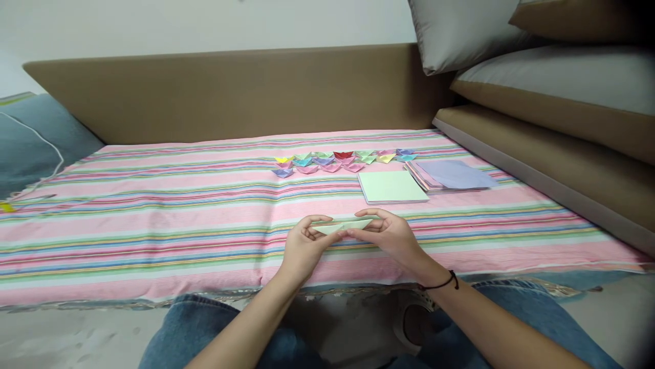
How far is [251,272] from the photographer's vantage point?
299mm

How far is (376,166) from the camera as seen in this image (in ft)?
1.69

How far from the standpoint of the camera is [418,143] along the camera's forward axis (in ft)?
1.97

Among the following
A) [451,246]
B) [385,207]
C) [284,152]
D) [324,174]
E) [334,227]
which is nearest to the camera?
[334,227]

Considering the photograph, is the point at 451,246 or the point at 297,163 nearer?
the point at 451,246

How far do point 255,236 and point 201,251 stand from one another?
0.10m

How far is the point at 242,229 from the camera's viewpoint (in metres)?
0.35

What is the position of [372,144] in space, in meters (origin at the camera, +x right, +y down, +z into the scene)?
(0.185, -0.196, 0.591)

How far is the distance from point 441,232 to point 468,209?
121 millimetres

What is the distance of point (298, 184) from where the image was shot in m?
0.46

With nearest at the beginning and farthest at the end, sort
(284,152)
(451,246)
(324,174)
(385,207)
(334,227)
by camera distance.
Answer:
(334,227) → (451,246) → (385,207) → (324,174) → (284,152)

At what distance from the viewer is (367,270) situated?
290 mm

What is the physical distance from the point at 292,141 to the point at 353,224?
1.746ft

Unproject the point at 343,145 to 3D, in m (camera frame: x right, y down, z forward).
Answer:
(0.080, -0.189, 0.581)

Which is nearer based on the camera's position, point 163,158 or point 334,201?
point 334,201

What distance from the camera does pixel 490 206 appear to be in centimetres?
37.3

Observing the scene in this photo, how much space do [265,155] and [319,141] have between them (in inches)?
8.26

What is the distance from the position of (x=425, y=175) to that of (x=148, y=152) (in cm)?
102.1

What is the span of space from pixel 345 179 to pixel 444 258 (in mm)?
306

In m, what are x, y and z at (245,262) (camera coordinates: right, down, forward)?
(-0.143, 0.194, 0.311)

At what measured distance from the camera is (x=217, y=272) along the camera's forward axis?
0.969 feet

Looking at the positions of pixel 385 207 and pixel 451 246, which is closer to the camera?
pixel 451 246

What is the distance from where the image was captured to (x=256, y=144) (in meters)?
0.66
